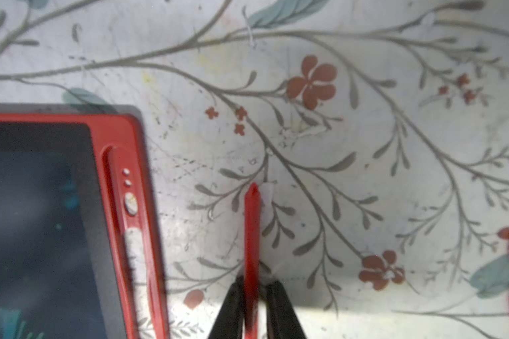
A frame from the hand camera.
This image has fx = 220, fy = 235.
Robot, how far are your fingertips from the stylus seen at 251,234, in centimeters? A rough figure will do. 3 cm
